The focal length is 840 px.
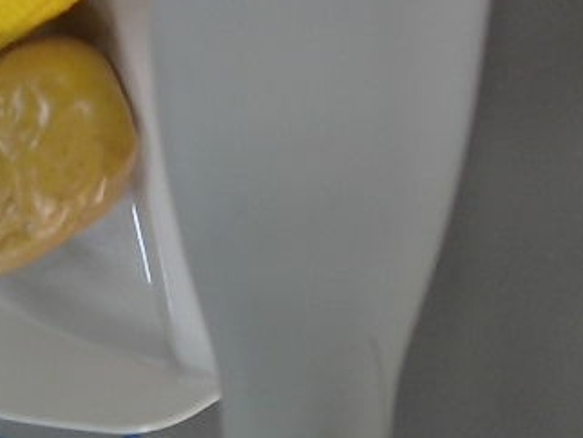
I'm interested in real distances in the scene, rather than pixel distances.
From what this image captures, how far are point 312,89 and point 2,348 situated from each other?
0.770ft

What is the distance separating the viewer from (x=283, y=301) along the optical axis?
134 millimetres

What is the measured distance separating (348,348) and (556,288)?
0.390 ft

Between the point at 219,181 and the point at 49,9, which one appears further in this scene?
the point at 49,9

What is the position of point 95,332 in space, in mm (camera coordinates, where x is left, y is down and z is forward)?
(77, 44, 322)

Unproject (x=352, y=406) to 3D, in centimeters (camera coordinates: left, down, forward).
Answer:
(-1.0, 3.0, 13.4)

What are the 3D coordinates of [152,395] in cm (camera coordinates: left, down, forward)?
(5.2, 6.6, 30.7)

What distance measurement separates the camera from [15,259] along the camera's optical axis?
0.880ft

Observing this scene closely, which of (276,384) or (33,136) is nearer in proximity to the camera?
(276,384)

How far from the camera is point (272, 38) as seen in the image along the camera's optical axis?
0.126 meters

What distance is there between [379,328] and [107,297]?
0.194 meters

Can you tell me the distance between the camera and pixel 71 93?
0.242m

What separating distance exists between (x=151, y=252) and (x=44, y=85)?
76mm

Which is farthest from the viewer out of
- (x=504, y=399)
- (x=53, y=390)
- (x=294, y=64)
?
(x=53, y=390)

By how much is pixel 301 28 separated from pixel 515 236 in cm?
12.8

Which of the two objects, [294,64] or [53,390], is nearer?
[294,64]

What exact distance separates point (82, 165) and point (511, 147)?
12.2 centimetres

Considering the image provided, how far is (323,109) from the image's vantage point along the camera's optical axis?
5.10 inches

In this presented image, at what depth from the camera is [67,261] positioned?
1.029 ft

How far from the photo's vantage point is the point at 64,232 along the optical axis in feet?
0.861

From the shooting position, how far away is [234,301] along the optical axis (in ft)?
0.450

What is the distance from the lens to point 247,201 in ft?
0.436

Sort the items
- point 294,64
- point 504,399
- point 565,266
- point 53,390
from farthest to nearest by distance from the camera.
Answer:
1. point 53,390
2. point 504,399
3. point 565,266
4. point 294,64
